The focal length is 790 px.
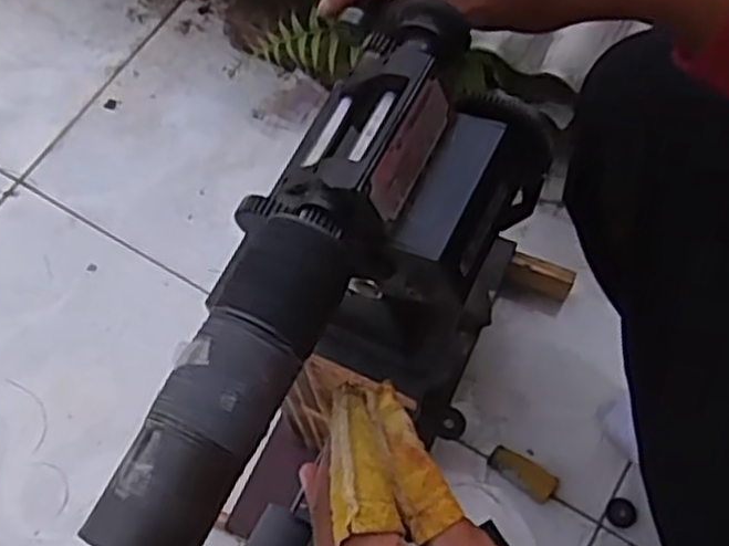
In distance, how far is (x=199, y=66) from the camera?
107.3 centimetres

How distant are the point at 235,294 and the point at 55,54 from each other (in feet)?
2.984

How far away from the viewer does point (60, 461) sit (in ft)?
2.783

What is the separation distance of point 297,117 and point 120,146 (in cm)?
23.2

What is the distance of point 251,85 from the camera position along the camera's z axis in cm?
105.4

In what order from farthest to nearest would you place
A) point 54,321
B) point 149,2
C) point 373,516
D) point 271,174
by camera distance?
point 149,2 → point 271,174 → point 54,321 → point 373,516

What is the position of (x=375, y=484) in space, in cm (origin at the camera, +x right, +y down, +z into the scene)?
(0.4, 8.6, 31.9)

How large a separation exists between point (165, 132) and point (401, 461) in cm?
79.5

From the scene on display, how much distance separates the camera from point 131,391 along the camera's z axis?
88.7cm

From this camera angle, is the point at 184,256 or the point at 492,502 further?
the point at 184,256

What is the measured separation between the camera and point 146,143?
1.028m

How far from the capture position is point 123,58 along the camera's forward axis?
108.7cm

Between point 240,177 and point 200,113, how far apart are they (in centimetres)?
10.6

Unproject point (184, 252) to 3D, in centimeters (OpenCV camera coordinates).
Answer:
(-22.0, -2.5, 96.1)

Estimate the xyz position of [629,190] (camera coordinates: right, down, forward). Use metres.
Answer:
(0.215, -0.066, 0.656)

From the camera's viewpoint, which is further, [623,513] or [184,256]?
[184,256]

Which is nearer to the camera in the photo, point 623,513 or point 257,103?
point 623,513

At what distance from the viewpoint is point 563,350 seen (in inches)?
36.09

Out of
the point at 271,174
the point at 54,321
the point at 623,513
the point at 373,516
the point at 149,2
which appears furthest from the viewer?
the point at 149,2

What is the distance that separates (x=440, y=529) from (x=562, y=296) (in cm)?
63.3

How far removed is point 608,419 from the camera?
0.858 metres

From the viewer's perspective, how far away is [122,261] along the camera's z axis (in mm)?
948

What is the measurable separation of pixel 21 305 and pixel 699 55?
0.777m
